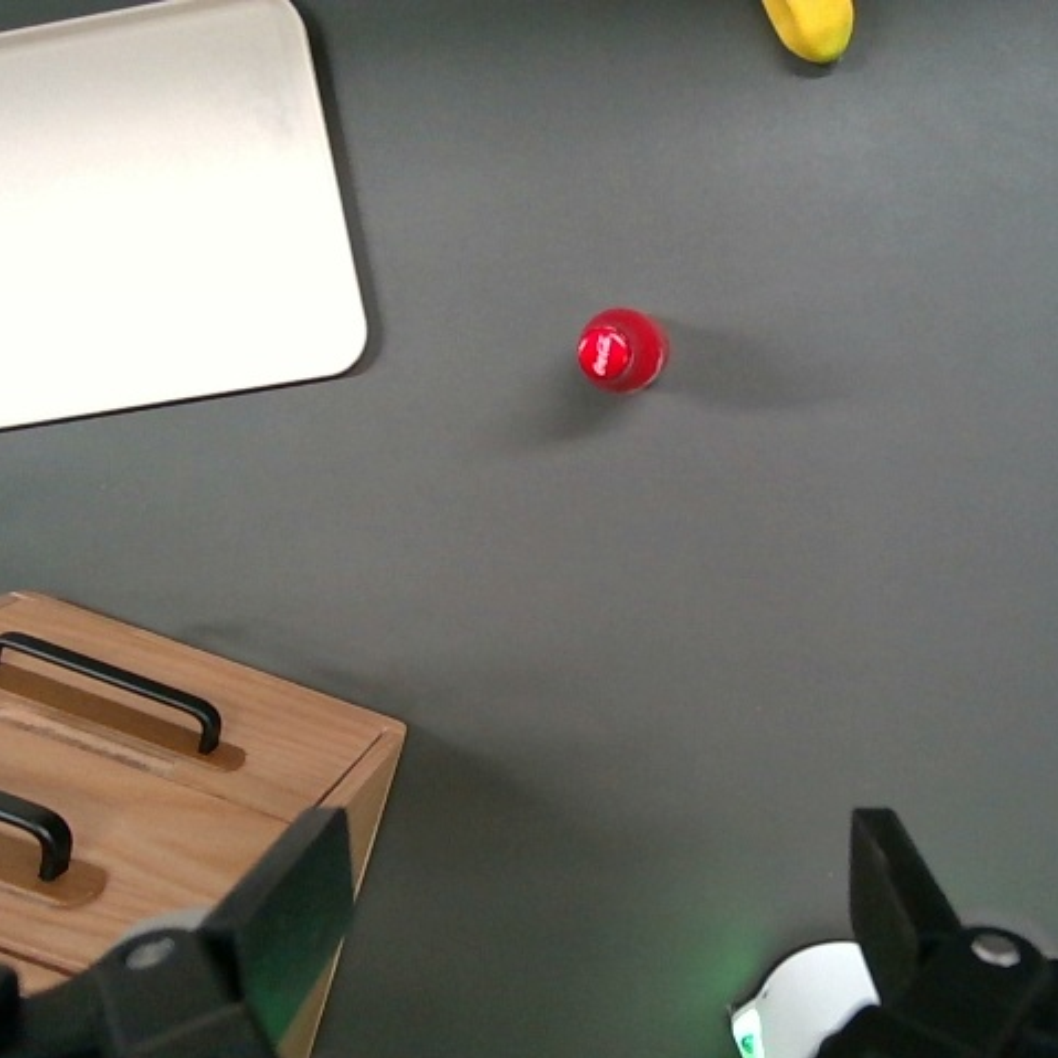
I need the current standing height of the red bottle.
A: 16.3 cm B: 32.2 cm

A

